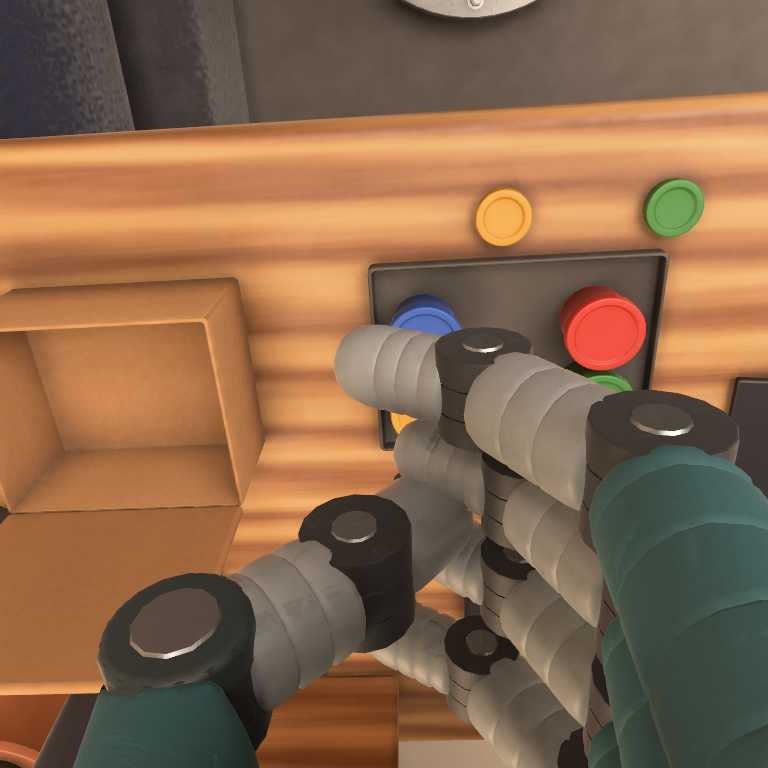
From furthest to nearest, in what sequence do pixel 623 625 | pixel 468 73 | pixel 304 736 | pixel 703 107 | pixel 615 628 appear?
1. pixel 468 73
2. pixel 304 736
3. pixel 703 107
4. pixel 615 628
5. pixel 623 625

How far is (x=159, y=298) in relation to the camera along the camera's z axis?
1.486 ft

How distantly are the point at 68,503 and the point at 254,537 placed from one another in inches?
6.86

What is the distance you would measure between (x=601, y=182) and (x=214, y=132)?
0.904ft

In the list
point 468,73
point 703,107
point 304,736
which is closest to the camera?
point 703,107

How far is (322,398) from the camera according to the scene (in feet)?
1.762

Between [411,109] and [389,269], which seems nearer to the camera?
[389,269]

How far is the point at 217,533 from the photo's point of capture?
44.7 cm

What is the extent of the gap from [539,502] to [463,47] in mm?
1143

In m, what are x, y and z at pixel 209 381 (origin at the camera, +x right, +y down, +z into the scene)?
(-0.144, -0.002, 0.529)

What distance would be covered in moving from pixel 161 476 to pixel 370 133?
0.309 meters

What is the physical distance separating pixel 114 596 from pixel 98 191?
28.3 centimetres

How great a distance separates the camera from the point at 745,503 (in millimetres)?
64

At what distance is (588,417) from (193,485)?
1.513ft

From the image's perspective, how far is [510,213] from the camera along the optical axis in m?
0.457

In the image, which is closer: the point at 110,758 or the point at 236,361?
the point at 110,758

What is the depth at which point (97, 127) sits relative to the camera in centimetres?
66.4

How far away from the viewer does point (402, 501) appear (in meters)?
0.123

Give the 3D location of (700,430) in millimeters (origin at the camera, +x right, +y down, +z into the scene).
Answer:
(38, 6, 77)

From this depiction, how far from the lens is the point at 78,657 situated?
357mm

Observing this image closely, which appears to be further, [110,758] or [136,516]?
[136,516]

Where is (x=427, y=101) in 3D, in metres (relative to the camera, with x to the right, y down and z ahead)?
(0.076, -0.494, 1.120)

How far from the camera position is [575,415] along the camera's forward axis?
0.085 metres
